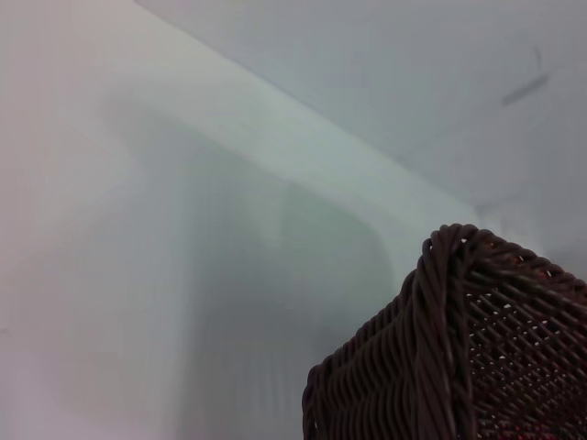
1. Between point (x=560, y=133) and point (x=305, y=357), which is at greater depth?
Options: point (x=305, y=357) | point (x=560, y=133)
point (x=560, y=133)
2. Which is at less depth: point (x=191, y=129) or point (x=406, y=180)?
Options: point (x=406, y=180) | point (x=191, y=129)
point (x=191, y=129)
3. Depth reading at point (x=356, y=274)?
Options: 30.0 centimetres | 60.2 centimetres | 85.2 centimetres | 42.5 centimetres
42.5 centimetres
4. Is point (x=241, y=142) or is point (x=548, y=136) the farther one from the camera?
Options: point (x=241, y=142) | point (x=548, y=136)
point (x=548, y=136)
